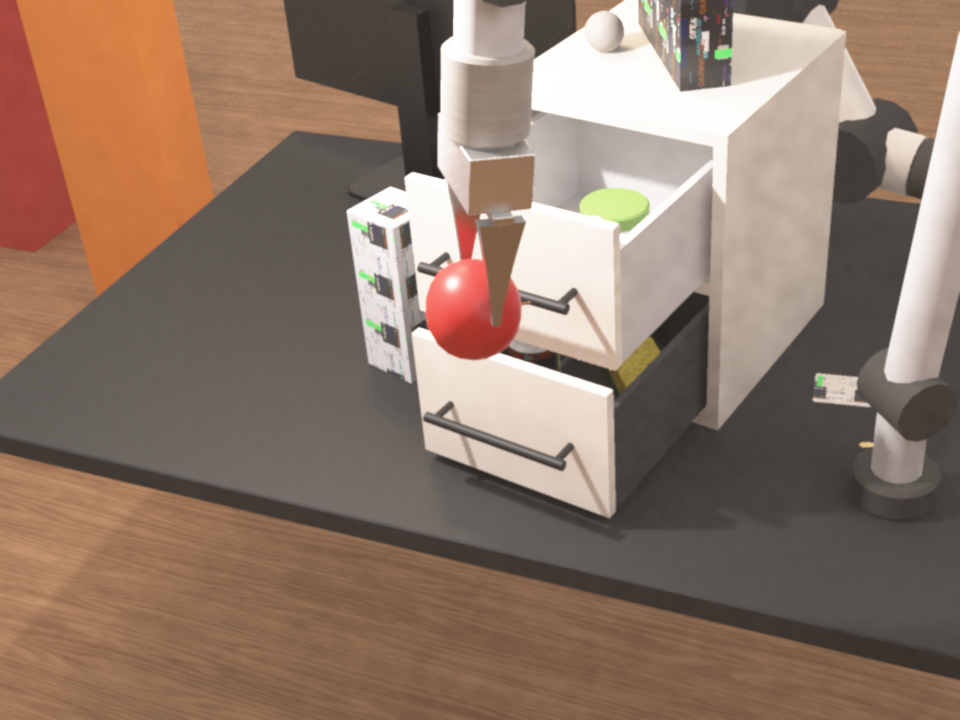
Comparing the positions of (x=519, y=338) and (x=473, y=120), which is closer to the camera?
(x=473, y=120)

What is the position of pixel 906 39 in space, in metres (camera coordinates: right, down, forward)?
(1.309, -0.984, 4.132)

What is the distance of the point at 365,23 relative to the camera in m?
1.90

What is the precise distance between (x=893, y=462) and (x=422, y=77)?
0.87 m

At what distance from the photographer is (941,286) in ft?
3.91

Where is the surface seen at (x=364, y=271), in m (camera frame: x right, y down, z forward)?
(-0.131, -0.101, 1.532)

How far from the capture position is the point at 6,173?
327.5 cm

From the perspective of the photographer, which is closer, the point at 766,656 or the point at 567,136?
the point at 567,136

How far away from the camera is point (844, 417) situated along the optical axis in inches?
57.56

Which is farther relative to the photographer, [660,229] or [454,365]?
[454,365]

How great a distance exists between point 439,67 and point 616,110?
573mm

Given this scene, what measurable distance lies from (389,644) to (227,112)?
2.30m

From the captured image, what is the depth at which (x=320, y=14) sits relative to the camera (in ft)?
6.42

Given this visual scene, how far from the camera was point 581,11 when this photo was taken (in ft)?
14.89

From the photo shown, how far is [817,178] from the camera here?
150.8 cm

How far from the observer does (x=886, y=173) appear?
1.59 meters

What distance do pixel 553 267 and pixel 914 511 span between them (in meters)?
0.43

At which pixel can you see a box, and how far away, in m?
(387, 281), 1.511 m
